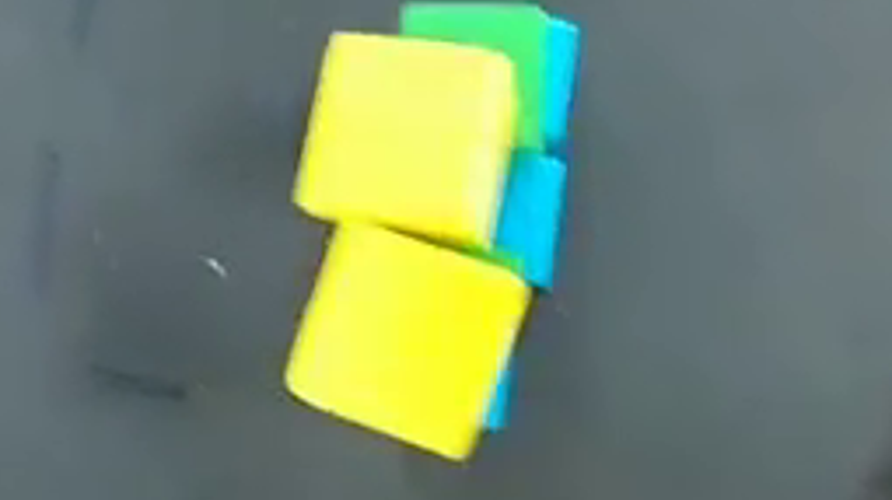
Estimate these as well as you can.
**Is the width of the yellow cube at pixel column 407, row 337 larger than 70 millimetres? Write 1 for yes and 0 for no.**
0

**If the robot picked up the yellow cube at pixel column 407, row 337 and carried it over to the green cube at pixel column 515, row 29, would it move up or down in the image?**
Up

